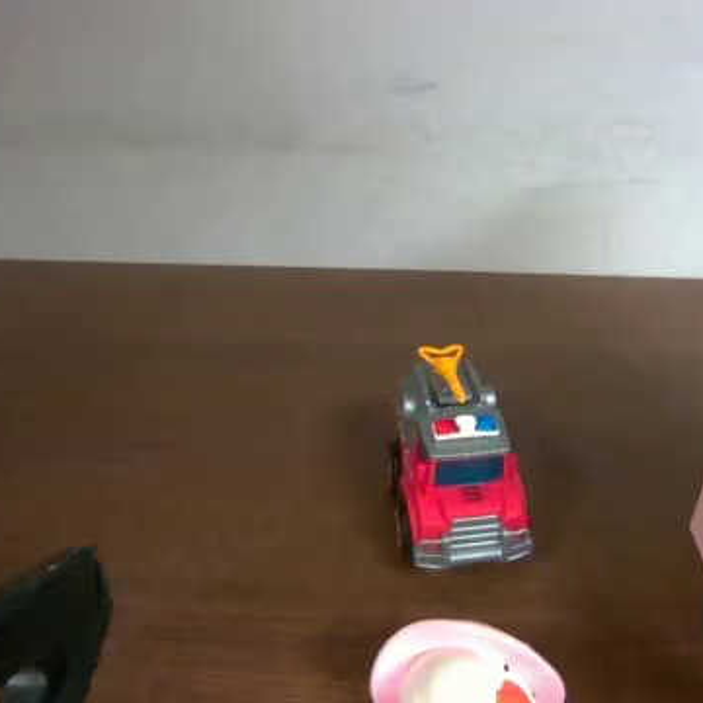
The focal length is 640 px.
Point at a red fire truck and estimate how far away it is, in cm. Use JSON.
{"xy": [455, 485], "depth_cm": 29.8}
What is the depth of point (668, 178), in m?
0.566
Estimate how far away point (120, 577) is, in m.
0.299
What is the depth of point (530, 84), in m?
0.539
